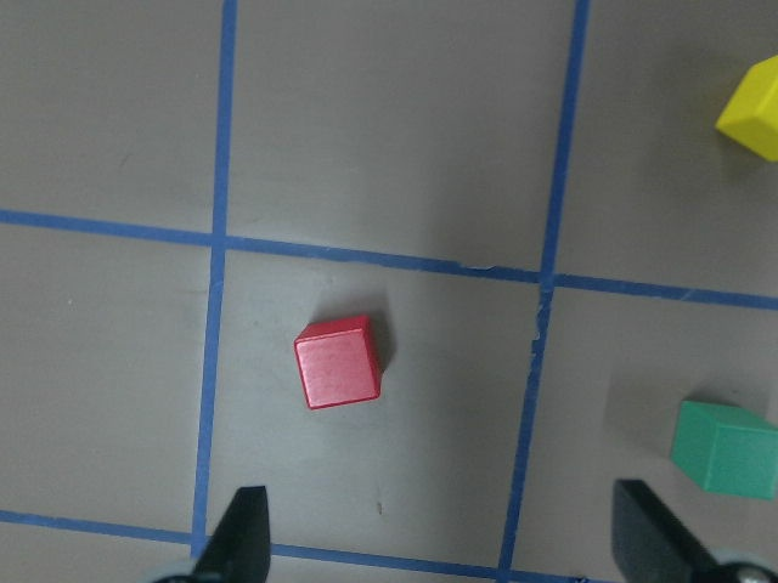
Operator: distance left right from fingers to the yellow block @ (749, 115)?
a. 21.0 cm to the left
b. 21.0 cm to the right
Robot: b. 21.0 cm to the right
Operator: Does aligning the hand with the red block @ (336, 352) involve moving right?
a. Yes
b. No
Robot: b. No
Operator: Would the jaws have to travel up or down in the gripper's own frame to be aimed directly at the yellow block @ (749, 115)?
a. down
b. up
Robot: b. up
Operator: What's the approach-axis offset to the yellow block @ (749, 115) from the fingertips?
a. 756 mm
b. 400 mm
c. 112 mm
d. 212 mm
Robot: d. 212 mm
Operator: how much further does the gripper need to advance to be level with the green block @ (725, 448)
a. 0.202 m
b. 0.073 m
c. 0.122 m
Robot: a. 0.202 m
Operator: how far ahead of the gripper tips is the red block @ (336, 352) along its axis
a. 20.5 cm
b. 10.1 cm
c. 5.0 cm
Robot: a. 20.5 cm
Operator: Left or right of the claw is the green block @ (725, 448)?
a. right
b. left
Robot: a. right
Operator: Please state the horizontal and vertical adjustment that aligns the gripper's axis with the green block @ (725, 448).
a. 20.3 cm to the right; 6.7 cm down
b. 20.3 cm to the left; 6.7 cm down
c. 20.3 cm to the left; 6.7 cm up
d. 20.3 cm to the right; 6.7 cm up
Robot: a. 20.3 cm to the right; 6.7 cm down
